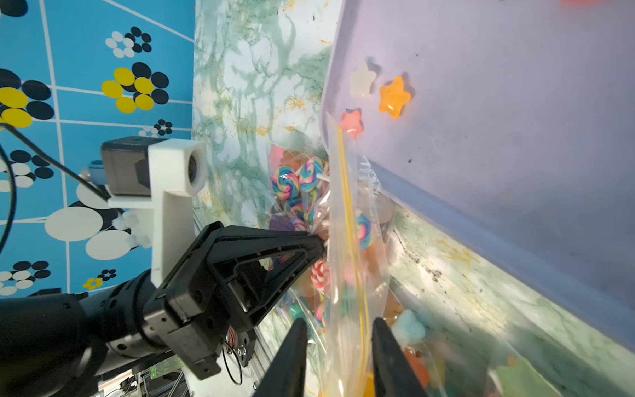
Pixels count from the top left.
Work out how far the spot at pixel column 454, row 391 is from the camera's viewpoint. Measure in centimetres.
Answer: 13 cm
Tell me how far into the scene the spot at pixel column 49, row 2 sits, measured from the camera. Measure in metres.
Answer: 0.36 m
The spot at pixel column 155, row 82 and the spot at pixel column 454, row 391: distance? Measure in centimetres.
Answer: 60 cm
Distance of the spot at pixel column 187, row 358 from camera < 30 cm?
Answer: Yep
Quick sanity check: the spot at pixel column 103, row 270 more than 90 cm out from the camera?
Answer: Nope
